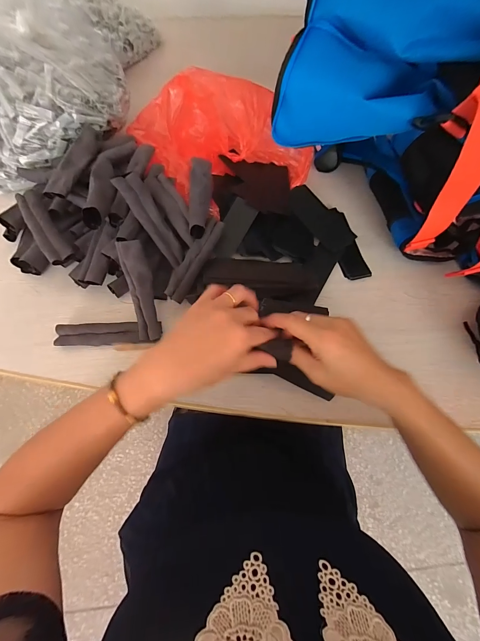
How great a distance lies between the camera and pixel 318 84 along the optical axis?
1.357 ft

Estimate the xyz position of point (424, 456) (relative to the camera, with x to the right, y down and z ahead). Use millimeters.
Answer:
(210, 155, 325)

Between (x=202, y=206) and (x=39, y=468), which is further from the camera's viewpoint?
(x=202, y=206)

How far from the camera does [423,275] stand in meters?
0.508

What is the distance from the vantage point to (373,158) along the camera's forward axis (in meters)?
0.543

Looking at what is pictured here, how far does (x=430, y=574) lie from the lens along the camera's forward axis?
3.141ft

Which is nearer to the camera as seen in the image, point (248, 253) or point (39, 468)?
point (39, 468)

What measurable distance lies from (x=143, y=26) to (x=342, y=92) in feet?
2.058

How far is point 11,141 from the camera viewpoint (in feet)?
1.584

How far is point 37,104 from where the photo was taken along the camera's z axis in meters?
0.453

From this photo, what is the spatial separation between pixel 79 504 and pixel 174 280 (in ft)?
3.498

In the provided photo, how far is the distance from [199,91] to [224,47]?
0.776 metres

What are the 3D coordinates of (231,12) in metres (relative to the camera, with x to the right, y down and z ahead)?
(-0.030, -1.044, 0.968)

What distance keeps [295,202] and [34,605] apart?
60.4 cm

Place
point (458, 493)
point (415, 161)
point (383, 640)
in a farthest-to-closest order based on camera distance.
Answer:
point (415, 161) → point (458, 493) → point (383, 640)

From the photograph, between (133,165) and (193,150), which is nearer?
(133,165)

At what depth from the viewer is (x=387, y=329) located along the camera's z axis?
0.482 metres

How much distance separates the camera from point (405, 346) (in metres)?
0.470

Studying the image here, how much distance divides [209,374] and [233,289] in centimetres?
9.4

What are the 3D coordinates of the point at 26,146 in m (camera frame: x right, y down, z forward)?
(-0.366, -0.298, 0.490)

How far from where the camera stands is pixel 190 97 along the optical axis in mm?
529

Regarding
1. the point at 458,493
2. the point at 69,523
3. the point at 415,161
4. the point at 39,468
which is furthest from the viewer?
the point at 69,523

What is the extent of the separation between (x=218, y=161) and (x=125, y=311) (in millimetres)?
351
